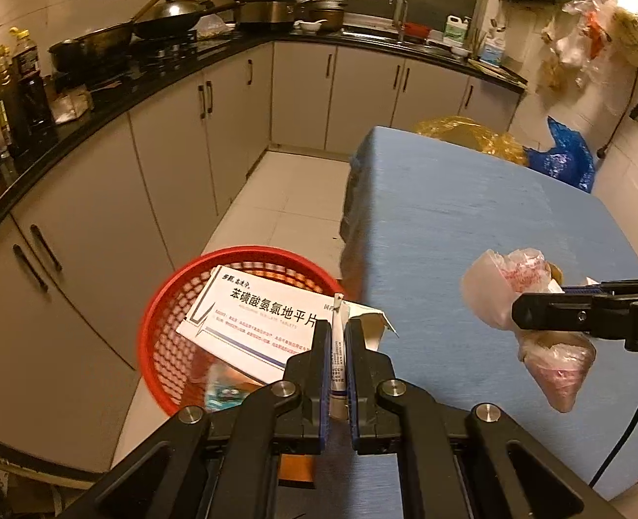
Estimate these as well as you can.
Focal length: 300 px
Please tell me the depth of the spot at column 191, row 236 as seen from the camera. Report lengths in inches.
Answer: 43.7 inches
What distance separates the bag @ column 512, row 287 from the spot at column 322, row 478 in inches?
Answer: 9.9 inches
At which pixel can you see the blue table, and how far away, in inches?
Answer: column 463, row 208, 16.8 inches
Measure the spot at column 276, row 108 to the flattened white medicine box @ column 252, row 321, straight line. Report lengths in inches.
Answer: 69.6 inches
